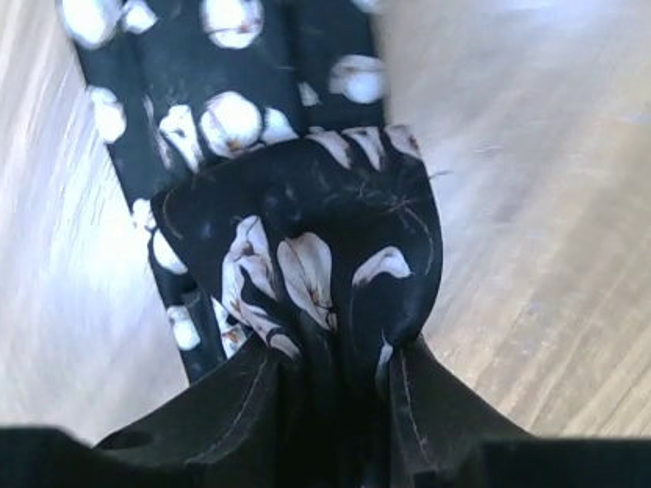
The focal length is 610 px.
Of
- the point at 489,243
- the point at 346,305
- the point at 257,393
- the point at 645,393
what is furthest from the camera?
the point at 645,393

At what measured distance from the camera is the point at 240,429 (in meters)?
0.08

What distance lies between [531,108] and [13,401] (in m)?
0.16

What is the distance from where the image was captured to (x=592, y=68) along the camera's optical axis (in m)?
0.15

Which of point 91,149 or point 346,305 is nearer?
point 346,305

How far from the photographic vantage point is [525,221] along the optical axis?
0.528 ft

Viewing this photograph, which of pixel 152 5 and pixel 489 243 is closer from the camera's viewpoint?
pixel 152 5

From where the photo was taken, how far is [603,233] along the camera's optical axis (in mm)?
163

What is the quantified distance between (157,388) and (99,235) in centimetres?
4.8

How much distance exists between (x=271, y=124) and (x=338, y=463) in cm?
7.1

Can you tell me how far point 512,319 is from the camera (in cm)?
17.2

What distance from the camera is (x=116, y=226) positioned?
0.520ft

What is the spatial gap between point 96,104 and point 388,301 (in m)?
0.08

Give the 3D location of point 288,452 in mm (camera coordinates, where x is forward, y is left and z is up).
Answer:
(97, 6, -33)

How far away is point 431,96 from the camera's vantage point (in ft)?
0.49

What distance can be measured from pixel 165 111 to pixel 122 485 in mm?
108

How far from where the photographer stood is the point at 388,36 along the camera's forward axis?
143 millimetres

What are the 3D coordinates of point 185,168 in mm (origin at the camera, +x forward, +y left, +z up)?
(141, 31, 17)

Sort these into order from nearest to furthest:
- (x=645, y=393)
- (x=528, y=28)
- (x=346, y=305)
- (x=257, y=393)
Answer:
(x=257, y=393), (x=346, y=305), (x=528, y=28), (x=645, y=393)

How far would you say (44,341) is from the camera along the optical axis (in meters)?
0.17

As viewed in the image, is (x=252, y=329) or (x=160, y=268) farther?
(x=160, y=268)

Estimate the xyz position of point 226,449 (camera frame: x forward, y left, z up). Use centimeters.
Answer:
(6.9, 1.1, -2.3)

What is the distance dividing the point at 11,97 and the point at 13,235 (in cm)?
3.5
